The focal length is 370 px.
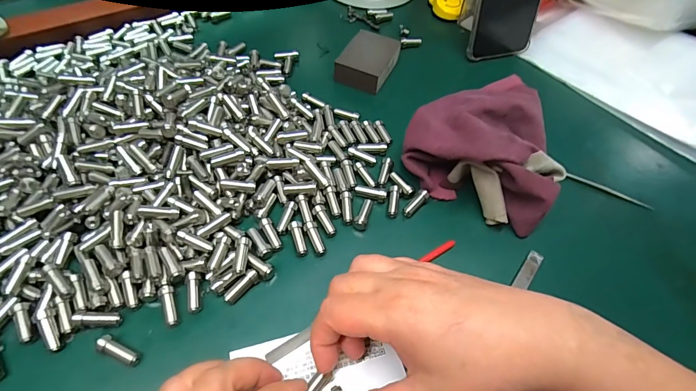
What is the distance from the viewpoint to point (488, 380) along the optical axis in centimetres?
17.6

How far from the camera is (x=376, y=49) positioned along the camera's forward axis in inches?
15.46

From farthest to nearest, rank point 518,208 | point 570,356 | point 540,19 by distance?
point 540,19 > point 518,208 > point 570,356

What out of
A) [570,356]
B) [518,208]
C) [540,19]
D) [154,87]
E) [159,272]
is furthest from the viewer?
[540,19]

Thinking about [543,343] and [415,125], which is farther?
[415,125]

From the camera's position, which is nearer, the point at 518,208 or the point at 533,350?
the point at 533,350

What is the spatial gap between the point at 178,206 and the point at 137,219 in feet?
0.10

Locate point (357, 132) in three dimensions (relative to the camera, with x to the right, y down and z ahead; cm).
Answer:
(0.9, -6.0, 34.9)

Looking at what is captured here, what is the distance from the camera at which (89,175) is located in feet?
0.96

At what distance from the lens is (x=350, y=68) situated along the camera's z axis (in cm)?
37.6

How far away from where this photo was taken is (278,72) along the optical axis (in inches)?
15.40

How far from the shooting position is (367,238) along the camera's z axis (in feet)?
0.98

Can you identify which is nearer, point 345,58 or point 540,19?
point 345,58

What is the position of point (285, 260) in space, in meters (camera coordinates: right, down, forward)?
(-0.047, 0.049, 0.282)

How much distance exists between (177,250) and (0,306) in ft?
0.37

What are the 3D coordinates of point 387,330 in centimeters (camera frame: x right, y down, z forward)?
(2.0, 6.8, 18.9)

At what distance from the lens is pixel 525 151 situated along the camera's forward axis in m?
0.28

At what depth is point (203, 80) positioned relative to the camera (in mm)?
349

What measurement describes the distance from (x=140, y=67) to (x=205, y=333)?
25.7 cm

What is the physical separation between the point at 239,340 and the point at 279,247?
7.0cm

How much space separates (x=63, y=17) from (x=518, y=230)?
51.3 centimetres

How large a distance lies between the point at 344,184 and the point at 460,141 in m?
0.10

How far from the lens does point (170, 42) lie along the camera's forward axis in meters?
0.41
